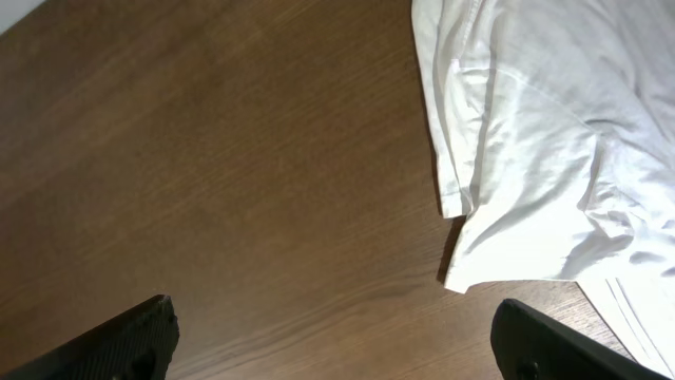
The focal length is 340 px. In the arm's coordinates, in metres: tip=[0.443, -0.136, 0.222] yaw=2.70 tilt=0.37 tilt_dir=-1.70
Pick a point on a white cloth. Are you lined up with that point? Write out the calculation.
White cloth: at (550, 72)
Where the gripper would land: (364, 206)
Error right in the image ≈ 0.153 m
Error up in the image ≈ 0.118 m
Image right, in the arm's axes = (cos(yaw), sin(yaw)) = (cos(2.70), sin(2.70)) = (-0.904, 0.427)
Image up, in the arm's axes = (-sin(yaw), cos(yaw)) = (-0.427, -0.904)
Move = error right × image right + error up × image up = 0.153 × (-0.904, 0.427) + 0.118 × (-0.427, -0.904) = (-0.189, -0.041) m
Target = tip + move = (0.443, -0.136) + (-0.189, -0.041) = (0.254, -0.177) m
Length of the move = √((-0.189)² + (-0.041)²) = 0.193 m
Lined up (within 0.02 m)? 0.193 ≥ 0.02, so no
